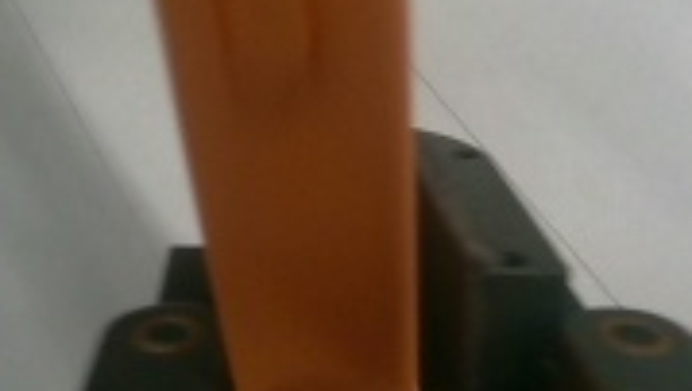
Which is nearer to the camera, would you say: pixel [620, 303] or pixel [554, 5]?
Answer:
Pixel [620, 303]
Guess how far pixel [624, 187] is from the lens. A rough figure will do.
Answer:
About 23 cm
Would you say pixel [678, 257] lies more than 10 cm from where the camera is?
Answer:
Yes
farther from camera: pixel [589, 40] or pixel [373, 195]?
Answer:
Pixel [589, 40]
